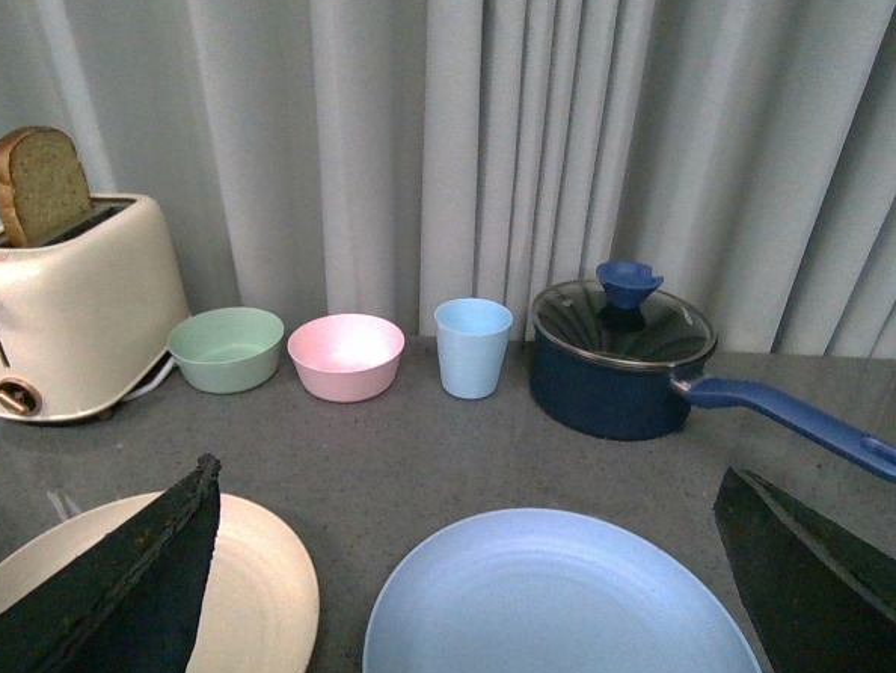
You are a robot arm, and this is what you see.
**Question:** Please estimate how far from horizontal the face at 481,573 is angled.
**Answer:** 17°.

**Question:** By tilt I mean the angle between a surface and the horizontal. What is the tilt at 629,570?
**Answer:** 33°.

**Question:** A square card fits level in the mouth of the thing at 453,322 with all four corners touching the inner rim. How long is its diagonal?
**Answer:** 7.2 cm.

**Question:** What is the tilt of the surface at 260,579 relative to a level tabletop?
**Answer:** 19°.

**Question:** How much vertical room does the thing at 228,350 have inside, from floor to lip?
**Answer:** 3.5 cm.

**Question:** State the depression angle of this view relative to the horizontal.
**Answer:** 29°.

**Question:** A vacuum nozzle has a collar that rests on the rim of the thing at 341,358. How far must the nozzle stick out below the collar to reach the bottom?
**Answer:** 3.6 cm.

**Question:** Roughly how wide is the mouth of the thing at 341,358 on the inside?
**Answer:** 10.5 cm.

